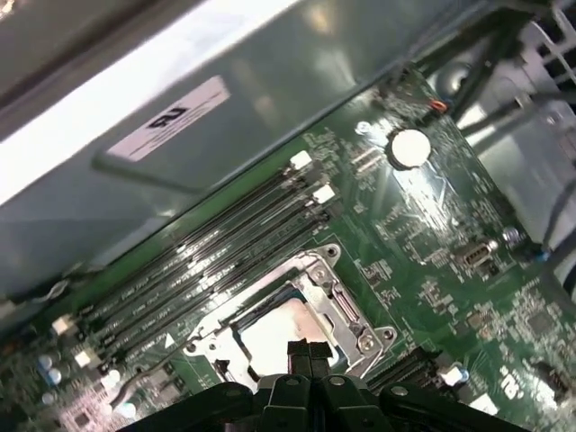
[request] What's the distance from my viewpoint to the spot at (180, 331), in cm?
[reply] It's 20.0 centimeters away.
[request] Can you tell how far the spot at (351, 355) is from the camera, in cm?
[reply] The depth is 19.4 centimeters.
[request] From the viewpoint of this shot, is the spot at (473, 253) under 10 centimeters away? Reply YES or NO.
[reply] NO
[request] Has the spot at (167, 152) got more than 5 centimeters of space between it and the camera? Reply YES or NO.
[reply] YES
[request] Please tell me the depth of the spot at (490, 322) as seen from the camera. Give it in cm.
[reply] Maybe 20.1 centimeters.
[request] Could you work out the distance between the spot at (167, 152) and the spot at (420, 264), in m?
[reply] Roughly 0.153 meters in a straight line.
